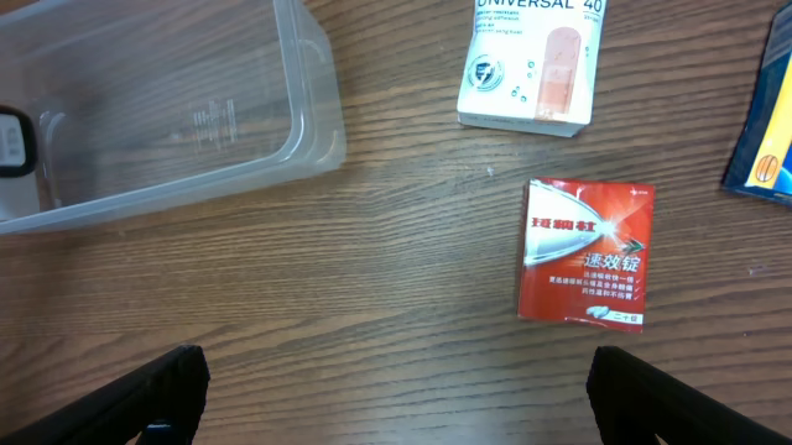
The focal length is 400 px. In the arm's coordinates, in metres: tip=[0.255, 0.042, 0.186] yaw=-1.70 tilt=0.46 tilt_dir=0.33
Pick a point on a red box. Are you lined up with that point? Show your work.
Red box: pixel (587, 224)
Spot straight below the gripper: (451, 266)
Error right in the picture: about 0.081 m
Error up in the picture: about 0.032 m
Picture right, in the arm's axes = (cos(yaw), sin(yaw)) = (cos(-1.70), sin(-1.70)) = (-0.129, -0.992)
Picture up, in the arm's axes = (-sin(yaw), cos(yaw)) = (0.992, -0.129)
Move = error right * picture right + error up * picture up = 0.081 * (-0.129, -0.992) + 0.032 * (0.992, -0.129) = (0.021, -0.084) m
Goal = tip + move = (0.255, 0.042) + (0.021, -0.084) = (0.276, -0.042) m
Distance to move = sqrt(0.021^2 + (-0.084)^2) = 0.087 m
Lined up (within 0.02 m)? 0.087 >= 0.02, so no
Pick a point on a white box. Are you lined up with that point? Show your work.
White box: pixel (526, 92)
Spot straight below the gripper: (451, 266)
Error right in the picture: about 0.045 m
Error up in the picture: about 0.111 m
Picture right, in the arm's axes = (cos(yaw), sin(yaw)) = (cos(-1.70), sin(-1.70)) = (-0.129, -0.992)
Picture up, in the arm's axes = (-sin(yaw), cos(yaw)) = (0.992, -0.129)
Move = error right * picture right + error up * picture up = 0.045 * (-0.129, -0.992) + 0.111 * (0.992, -0.129) = (0.104, -0.059) m
Goal = tip + move = (0.255, 0.042) + (0.104, -0.059) = (0.359, -0.017) m
Distance to move = sqrt(0.104^2 + (-0.059)^2) = 0.120 m
Lined up (within 0.02 m)? 0.120 >= 0.02, so no
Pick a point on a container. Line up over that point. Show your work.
Container: pixel (175, 92)
Spot straight below the gripper: (451, 266)
Error right in the picture: about -0.237 m
Error up in the picture: about 0.139 m
Picture right, in the arm's axes = (cos(yaw), sin(yaw)) = (cos(-1.70), sin(-1.70)) = (-0.129, -0.992)
Picture up, in the arm's axes = (-sin(yaw), cos(yaw)) = (0.992, -0.129)
Move = error right * picture right + error up * picture up = -0.237 * (-0.129, -0.992) + 0.139 * (0.992, -0.129) = (0.168, 0.217) m
Goal = tip + move = (0.255, 0.042) + (0.168, 0.217) = (0.423, 0.259) m
Distance to move = sqrt(0.168^2 + 0.217^2) = 0.274 m
Lined up before the move (within 0.02 m)? 0.274 >= 0.02, so no
